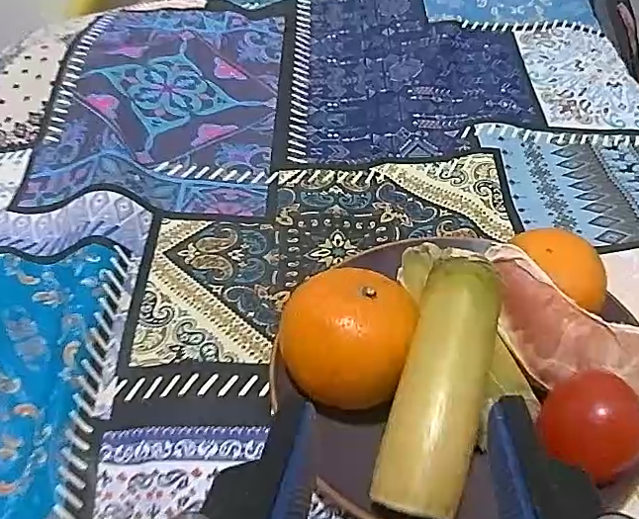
Q1. how far between the spot at 208,272 and the spot at 21,205
Measure in inches.
A1. about 6.2 in

Q2. Say the depth of the spot at 200,58. Measure in inches.
A2. about 20.5 in

Q3. Depth to the spot at 208,272, please. Measure in inches.
A3. about 14.2 in

Q4. depth check: the spot at 111,486 beyond the spot at 211,288?
A4. no

Q5. Tell me which of the spot at 21,205 and the spot at 336,293 sits nearer to the lens.
A5. the spot at 336,293

Q6. Where along the depth axis is the spot at 3,362, counting from the camera in inches?
A6. about 11.7 in

Q7. How long would a straight line from the spot at 3,362 to the spot at 111,486 be in inches?
A7. about 3.8 in

